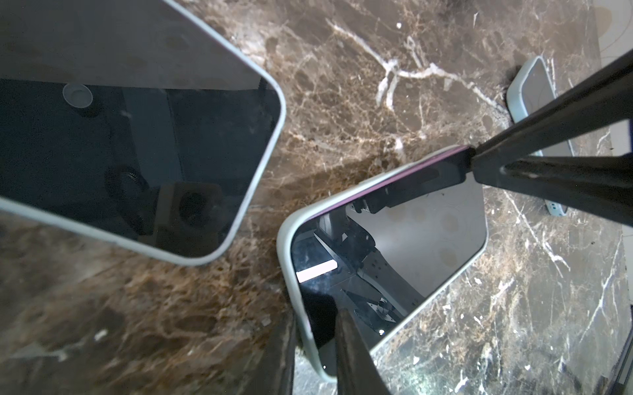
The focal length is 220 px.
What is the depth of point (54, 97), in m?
0.061
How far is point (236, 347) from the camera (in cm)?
8.9
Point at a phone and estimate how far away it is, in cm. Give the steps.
Location: (374, 247)
Opposite edges: (359, 184), (416, 312)
Span in the image = √((416 - 359)² + (312 - 184)²) = 140 px
Actual span ≈ 7.5 cm
Depth = focal length · actual span / span in the image = 220 · 7.5 / 140 = 11.8 cm
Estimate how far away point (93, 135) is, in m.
0.065
